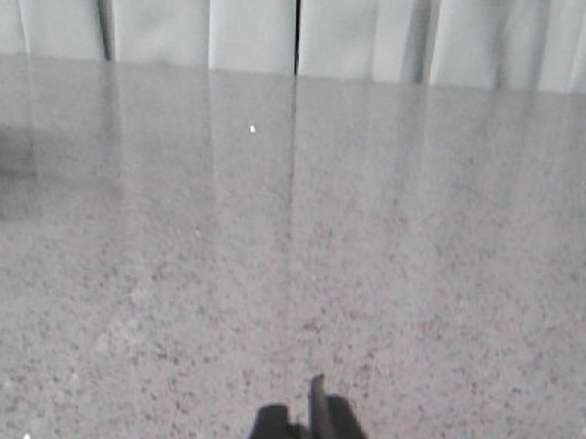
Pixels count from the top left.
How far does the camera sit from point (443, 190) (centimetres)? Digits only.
47.7
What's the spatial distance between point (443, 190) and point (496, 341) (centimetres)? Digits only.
17.9
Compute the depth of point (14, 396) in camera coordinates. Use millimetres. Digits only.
265
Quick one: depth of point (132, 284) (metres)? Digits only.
0.346
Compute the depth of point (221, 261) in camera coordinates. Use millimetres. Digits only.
371
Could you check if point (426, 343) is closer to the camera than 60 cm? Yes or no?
yes
